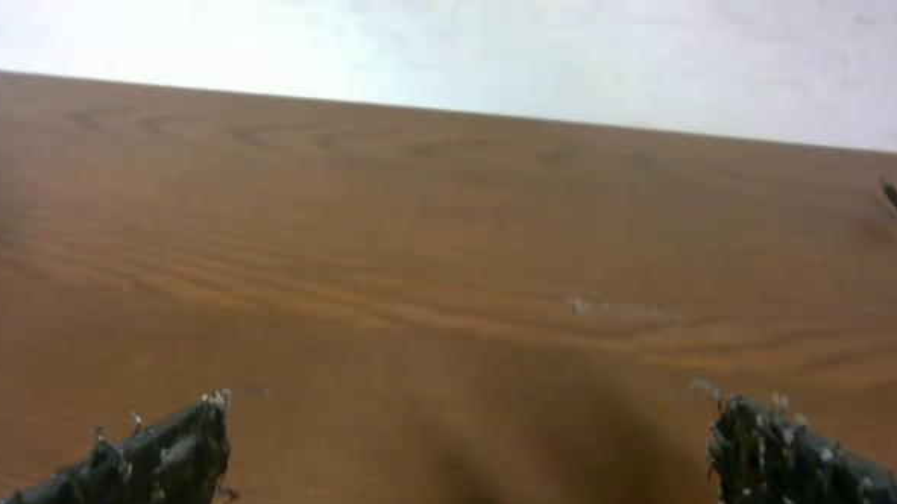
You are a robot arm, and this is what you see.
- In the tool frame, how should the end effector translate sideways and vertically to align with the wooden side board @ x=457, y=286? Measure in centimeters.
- Left: 0.2 cm / down: 8.5 cm.
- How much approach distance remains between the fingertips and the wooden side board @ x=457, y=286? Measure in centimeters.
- About 24.6 cm.
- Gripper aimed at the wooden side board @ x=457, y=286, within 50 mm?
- nope
